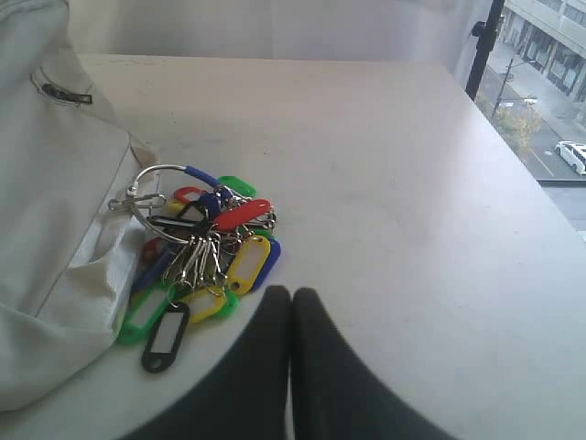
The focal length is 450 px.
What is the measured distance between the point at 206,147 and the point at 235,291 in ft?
0.705

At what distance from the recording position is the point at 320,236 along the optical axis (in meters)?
0.374

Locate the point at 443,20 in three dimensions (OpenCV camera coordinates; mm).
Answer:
(242, -286, 728)

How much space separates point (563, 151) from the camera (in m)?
1.963

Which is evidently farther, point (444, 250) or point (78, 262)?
point (444, 250)

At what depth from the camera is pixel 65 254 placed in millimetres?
290

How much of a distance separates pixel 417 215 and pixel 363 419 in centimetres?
34.8

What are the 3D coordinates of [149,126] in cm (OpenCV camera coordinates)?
(-16.5, -8.5, 52.5)

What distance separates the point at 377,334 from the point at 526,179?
25.2 cm

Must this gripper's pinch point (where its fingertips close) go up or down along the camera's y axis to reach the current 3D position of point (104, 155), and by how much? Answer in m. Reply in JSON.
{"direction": "up", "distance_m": 0.068}

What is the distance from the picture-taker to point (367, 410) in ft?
0.219

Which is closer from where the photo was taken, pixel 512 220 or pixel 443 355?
pixel 443 355

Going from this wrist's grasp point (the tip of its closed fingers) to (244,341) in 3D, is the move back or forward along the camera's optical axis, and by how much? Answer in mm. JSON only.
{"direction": "back", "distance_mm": 33}

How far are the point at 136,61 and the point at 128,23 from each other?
0.265ft

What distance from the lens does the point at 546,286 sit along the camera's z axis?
33.2 centimetres

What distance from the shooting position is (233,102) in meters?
0.581

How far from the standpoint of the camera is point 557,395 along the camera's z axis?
0.864ft

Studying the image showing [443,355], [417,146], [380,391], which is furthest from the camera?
[417,146]

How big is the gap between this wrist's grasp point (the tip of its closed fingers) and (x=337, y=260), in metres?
0.235

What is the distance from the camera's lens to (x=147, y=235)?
1.147 feet

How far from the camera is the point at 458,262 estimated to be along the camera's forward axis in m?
0.351

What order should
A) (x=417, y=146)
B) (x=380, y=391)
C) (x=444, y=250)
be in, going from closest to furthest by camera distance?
(x=380, y=391) < (x=444, y=250) < (x=417, y=146)

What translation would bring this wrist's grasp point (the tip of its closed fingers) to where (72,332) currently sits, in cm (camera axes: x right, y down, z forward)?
(-12.4, 4.4, 14.0)

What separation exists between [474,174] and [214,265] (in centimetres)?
27.7

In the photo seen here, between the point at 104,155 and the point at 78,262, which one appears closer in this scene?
the point at 78,262

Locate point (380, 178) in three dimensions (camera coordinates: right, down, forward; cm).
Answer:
(8.7, -2.1, 44.4)

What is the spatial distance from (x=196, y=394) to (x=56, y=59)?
36.5cm
